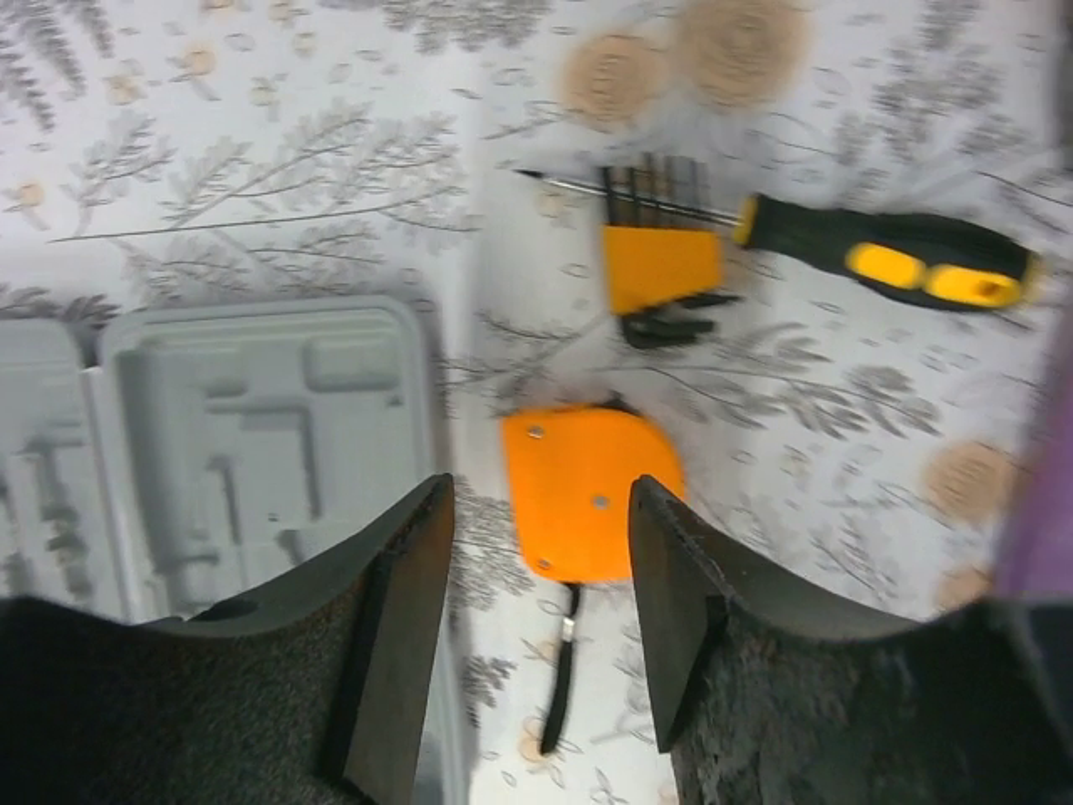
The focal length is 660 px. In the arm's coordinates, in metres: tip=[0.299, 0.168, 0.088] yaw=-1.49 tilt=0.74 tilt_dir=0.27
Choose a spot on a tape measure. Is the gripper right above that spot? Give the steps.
Tape measure: at (589, 492)
Where the gripper would land: (574, 438)
Gap right in the image: about 0.005 m
Gap up in the image: about -0.017 m
Image right, in the arm's axes = (cos(yaw), sin(yaw)) = (cos(-1.49), sin(-1.49)) = (0.081, -0.997)
Image up, in the arm's axes = (-sin(yaw), cos(yaw)) = (0.997, 0.081)
Move = gap right * image right + gap up * image up = 0.005 * (0.081, -0.997) + (-0.017) * (0.997, 0.081) = (-0.017, -0.006) m
Goal = tip + move = (0.299, 0.168) + (-0.017, -0.006) = (0.282, 0.162) m
Length of the move = sqrt((-0.017)^2 + (-0.006)^2) = 0.018 m
Lined up (within 0.02 m)? 0.018 < 0.02, so yes
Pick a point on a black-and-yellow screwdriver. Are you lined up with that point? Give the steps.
Black-and-yellow screwdriver: at (891, 259)
Where the gripper would land: (574, 438)
Gap right in the image: about 0.091 m
Gap up in the image: about 0.055 m
Image right, in the arm's axes = (cos(yaw), sin(yaw)) = (cos(-1.49), sin(-1.49)) = (0.081, -0.997)
Image up, in the arm's axes = (-sin(yaw), cos(yaw)) = (0.997, 0.081)
Move = gap right * image right + gap up * image up = 0.091 * (0.081, -0.997) + 0.055 * (0.997, 0.081) = (0.062, -0.086) m
Goal = tip + move = (0.299, 0.168) + (0.062, -0.086) = (0.361, 0.082) m
Length of the move = sqrt(0.062^2 + (-0.086)^2) = 0.106 m
Lined up (within 0.02 m)? 0.106 >= 0.02, so no
